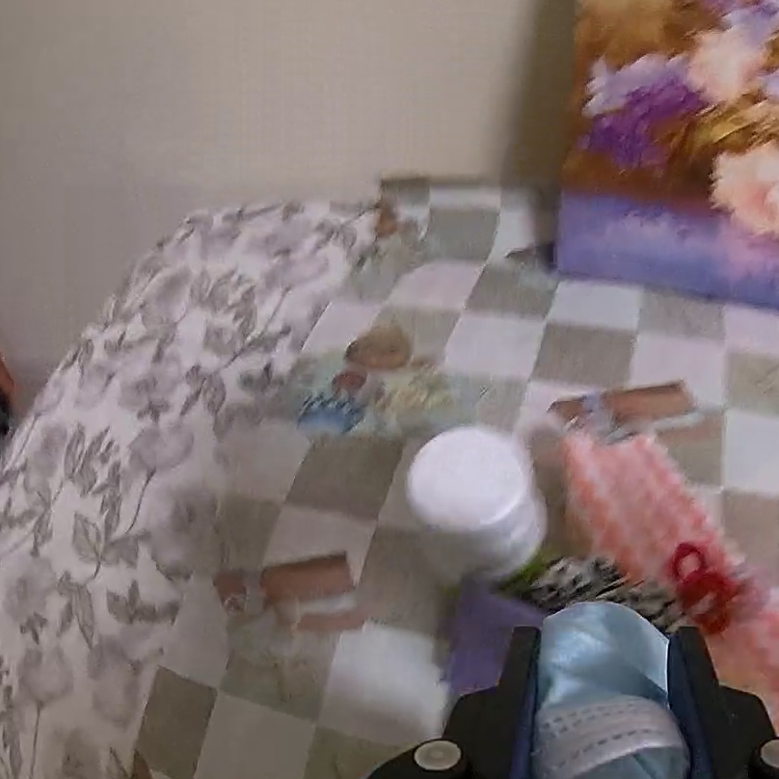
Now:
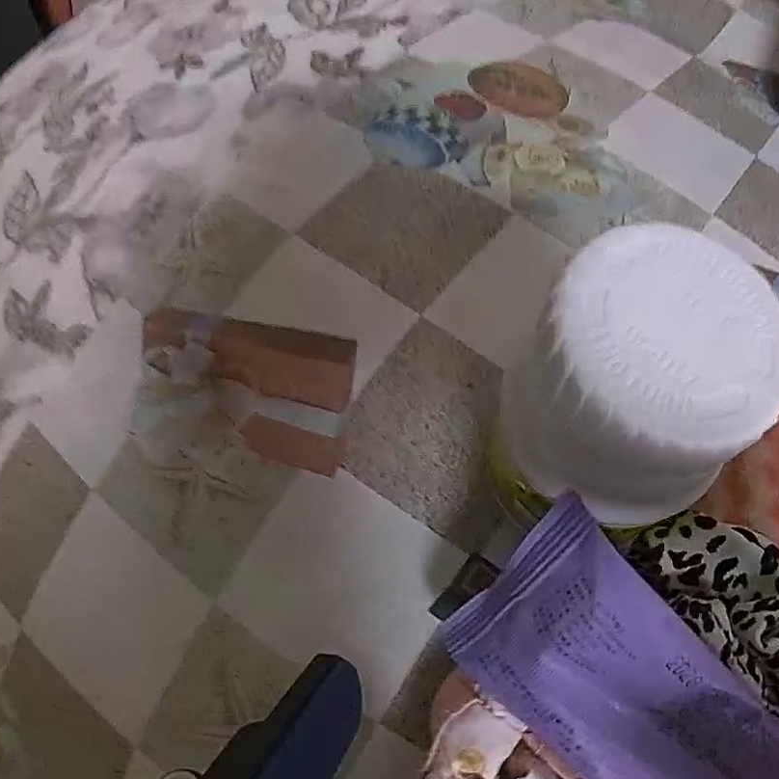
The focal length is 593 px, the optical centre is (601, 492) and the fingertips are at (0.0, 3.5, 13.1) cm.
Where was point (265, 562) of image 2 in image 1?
[338, 690]
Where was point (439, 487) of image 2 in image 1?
[422, 611]
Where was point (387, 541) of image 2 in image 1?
[403, 651]
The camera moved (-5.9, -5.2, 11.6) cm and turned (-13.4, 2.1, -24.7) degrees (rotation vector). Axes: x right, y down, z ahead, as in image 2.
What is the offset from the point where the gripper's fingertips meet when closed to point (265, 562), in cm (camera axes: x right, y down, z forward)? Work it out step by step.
Match in image 1: (338, 690)
Lens distortion: large, but it has little effect on this depth
With the camera's turn undone = (338, 690) rotated by (13.4, -2.1, 24.7) degrees = (290, 422)
Disparity in y = 422 - 562 = -140 px
Pixels from centre = 422 - 492 = -70 px
Depth = (focal length * move down - pixels from centre * move ahead) / disparity = (593 * (-5.2) - (-70) * 11.6) / (-140) = (-3083.6 - (-812)) / (-140) = -2271.6 / (-140) = 16.2 cm
Right of the camera: about -10.4 cm
Down from the camera: about 2.2 cm
From the fingertips = (right, down, depth) - fingertips = (-10.4, 2.2, 16.2) - (0.0, 3.5, 13.1) = (-10.4, -1.3, 3.1) cm
Would the fingertips close on that exact spot? no
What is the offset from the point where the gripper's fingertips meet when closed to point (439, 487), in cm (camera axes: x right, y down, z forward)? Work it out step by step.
Match in image 1: (422, 611)
Lens distortion: small
With the camera's turn undone = (422, 611) rotated by (13.4, -2.1, 24.7) degrees = (395, 385)
Disparity in y = 385 - 487 = -102 px
Pixels from centre = 385 - 492 = -107 px
Depth = (focal length * move down - pixels from centre * move ahead) / disparity = (593 * (-5.2) - (-107) * 11.6) / (-102) = (-3083.6 - (-1241.2)) / (-102) = -1842.4 / (-102) = 18.1 cm
Right of the camera = (x - centre x) * depth / focal length = (439 - 601) * 18.1 / 593 = -4.9 cm
Down from the camera = (y - centre y) * depth / focal length = (487 - 492) * 18.1 / 593 = -0.2 cm
From the fingertips = (right, down, depth) - fingertips = (-4.9, -0.2, 18.1) - (0.0, 3.5, 13.1) = (-4.9, -3.7, 5.0) cm
Would the fingertips close on that exact spot? no
